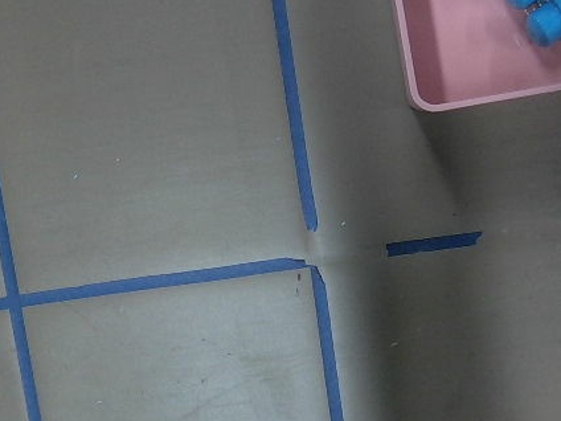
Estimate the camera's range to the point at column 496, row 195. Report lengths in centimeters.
45.6 centimeters
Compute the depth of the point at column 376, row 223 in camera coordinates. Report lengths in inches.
18.4 inches
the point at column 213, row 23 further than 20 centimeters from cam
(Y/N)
Y
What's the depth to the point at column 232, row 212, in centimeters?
48.0 centimeters
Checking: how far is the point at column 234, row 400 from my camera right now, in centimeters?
49.1 centimeters
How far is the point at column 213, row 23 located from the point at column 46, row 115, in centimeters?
14.7 centimeters
